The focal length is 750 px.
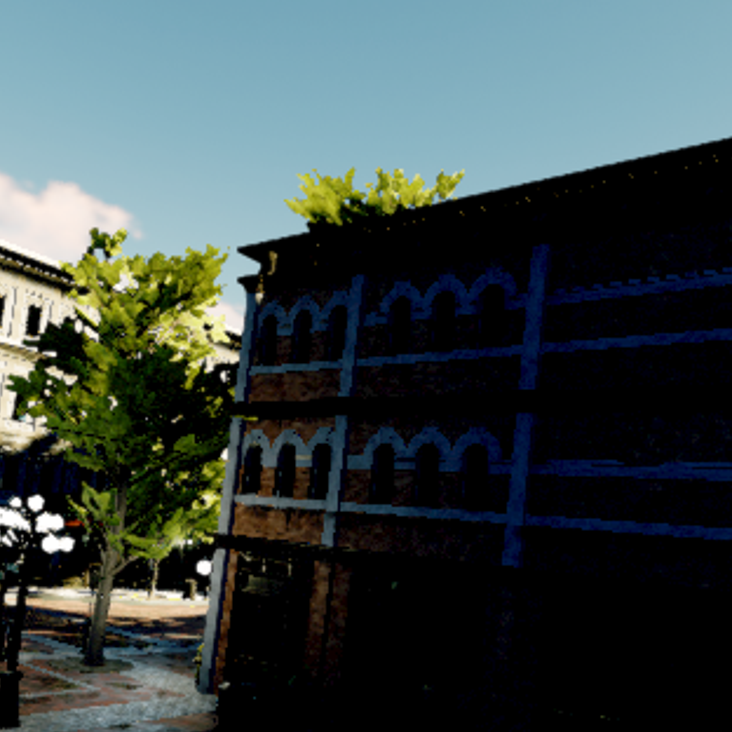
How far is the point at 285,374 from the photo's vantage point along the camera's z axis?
16060mm

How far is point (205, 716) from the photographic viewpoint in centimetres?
1329

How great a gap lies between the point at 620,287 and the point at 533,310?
4.63 ft

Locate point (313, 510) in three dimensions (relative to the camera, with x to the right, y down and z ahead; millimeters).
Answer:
(-1031, 2889, 14619)

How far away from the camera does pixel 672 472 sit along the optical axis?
1052cm

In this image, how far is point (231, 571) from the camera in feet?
51.2

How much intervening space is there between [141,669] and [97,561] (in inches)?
786

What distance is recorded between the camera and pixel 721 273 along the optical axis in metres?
10.9

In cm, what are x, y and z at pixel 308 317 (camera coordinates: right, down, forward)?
(-119, -92, 1628)

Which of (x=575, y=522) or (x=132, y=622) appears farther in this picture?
(x=132, y=622)

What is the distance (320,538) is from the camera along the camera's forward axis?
14.3 meters

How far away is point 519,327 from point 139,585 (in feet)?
94.7

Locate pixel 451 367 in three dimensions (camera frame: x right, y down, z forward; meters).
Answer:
(1.54, 0.08, 13.44)

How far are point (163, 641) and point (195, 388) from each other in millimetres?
9134

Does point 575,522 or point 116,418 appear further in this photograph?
point 116,418

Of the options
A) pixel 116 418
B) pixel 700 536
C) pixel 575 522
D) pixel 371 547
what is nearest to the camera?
pixel 700 536

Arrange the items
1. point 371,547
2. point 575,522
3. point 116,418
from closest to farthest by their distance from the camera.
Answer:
point 575,522 < point 371,547 < point 116,418

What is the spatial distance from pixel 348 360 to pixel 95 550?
2559 centimetres

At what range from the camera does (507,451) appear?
1228 cm

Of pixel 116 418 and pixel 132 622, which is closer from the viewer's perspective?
pixel 116 418

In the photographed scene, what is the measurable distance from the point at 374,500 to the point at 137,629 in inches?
560

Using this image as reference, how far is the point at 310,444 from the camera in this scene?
15073 millimetres

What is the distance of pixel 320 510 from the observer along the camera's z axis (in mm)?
14506
